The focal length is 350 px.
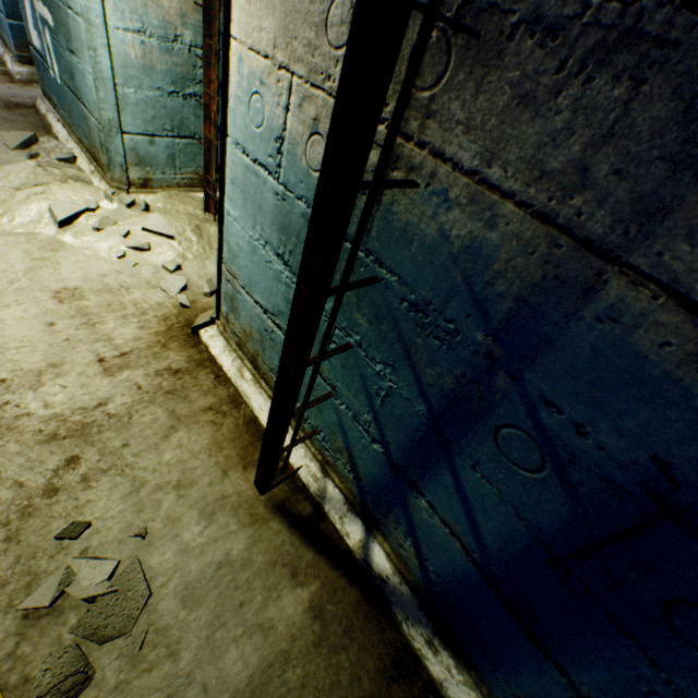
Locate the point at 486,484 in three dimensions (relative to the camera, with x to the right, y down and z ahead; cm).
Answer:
(41, 41, 105)

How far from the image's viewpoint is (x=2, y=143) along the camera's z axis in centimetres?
334

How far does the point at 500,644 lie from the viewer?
1.20 m

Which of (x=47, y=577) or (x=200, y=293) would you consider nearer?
(x=47, y=577)

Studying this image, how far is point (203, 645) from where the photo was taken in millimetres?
1302

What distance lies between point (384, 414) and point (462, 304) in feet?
1.82

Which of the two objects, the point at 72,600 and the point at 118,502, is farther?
the point at 118,502

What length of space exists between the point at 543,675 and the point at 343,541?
34.7 inches

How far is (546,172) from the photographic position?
0.70 m

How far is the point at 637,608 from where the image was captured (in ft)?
2.66

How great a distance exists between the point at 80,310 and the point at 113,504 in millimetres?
1337

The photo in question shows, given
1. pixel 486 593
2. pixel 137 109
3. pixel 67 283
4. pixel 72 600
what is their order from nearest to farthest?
pixel 486 593, pixel 72 600, pixel 67 283, pixel 137 109

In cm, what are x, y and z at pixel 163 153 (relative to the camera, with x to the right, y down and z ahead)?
(-162, -170, 304)

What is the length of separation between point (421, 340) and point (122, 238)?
272cm

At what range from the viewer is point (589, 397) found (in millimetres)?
766

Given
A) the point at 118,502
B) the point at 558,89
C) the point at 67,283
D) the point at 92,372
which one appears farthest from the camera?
the point at 67,283

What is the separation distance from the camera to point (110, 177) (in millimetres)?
3045

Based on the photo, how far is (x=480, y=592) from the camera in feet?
3.94

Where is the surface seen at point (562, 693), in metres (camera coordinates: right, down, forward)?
(0.64, 1.03, 1.04)

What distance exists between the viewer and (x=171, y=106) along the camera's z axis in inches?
112

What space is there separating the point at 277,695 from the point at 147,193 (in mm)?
3618

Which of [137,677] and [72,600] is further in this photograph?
[72,600]

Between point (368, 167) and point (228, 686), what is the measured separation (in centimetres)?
181
